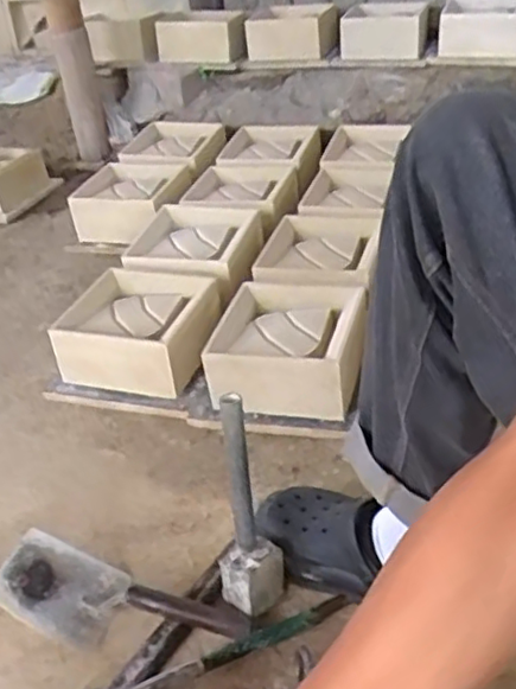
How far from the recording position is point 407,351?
597 millimetres

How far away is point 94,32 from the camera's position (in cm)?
209.4

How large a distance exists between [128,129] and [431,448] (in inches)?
67.56

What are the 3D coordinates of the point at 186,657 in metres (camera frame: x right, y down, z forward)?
(-0.073, 0.322, 0.757)

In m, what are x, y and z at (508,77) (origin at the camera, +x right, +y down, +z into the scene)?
(0.647, -0.689, 1.886)

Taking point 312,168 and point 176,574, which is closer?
point 176,574

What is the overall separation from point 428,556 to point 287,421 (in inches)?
27.50

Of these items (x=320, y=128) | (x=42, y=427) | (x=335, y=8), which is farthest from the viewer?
(x=335, y=8)

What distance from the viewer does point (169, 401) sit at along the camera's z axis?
3.692 feet

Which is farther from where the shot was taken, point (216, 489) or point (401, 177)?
point (216, 489)

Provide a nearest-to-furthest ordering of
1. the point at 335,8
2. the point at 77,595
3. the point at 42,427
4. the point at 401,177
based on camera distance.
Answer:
the point at 401,177
the point at 77,595
the point at 42,427
the point at 335,8

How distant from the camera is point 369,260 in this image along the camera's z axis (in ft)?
4.088

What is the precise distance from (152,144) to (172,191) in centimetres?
32.3

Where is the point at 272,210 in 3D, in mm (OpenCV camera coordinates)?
(30, -280, 1539)

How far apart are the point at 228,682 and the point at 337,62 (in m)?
1.805

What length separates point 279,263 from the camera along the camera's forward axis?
4.201 ft

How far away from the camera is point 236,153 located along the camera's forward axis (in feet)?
5.882

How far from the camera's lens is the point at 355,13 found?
216.9 cm

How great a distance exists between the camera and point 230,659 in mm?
737

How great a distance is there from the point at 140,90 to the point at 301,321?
3.942 ft

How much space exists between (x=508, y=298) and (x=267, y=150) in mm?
1388

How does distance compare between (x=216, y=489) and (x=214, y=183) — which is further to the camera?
(x=214, y=183)

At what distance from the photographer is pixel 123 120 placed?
2095 mm
